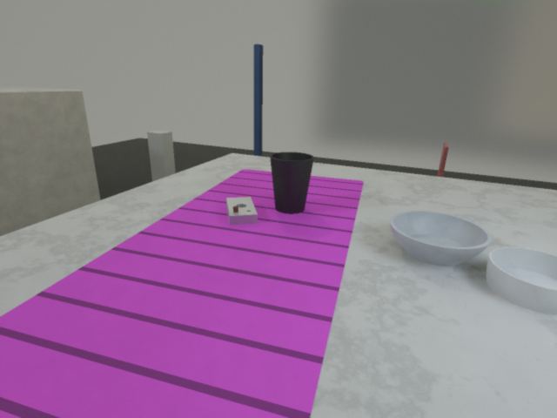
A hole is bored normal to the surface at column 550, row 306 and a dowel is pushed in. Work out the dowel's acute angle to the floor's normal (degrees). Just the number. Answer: 82
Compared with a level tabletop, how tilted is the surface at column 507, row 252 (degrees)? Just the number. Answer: 88
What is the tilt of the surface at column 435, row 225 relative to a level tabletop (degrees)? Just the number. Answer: 56
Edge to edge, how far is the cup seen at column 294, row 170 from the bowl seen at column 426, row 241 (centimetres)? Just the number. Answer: 14
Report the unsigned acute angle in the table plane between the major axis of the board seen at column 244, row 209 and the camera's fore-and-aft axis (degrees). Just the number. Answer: 12
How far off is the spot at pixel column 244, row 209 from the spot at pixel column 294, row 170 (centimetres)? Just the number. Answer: 9
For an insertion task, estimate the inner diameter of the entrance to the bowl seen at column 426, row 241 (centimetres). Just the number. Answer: 10
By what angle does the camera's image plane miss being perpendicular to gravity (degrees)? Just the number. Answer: 69
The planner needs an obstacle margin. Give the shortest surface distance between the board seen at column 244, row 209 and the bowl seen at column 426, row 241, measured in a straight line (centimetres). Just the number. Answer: 18
